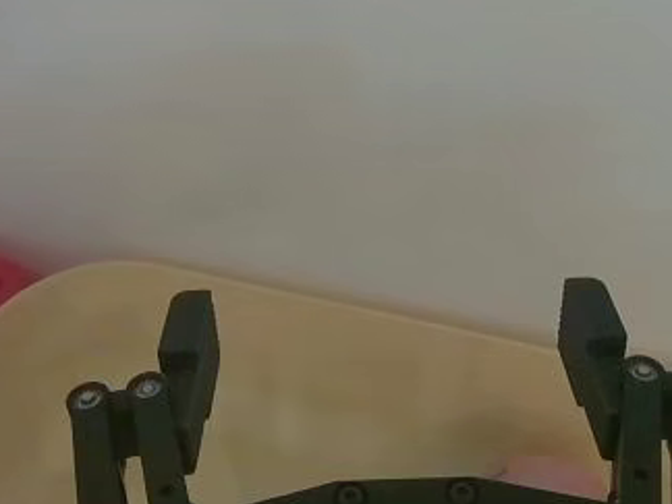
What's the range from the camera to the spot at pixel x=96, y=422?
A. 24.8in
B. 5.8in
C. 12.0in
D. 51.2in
B
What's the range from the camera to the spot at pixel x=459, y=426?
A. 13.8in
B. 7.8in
A
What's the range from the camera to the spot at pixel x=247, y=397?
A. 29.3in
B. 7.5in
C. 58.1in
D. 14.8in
D
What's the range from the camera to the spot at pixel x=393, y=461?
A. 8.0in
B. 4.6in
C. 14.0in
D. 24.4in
C
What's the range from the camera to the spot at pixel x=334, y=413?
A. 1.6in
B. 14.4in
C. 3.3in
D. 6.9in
B
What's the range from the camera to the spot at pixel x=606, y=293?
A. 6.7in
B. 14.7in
A
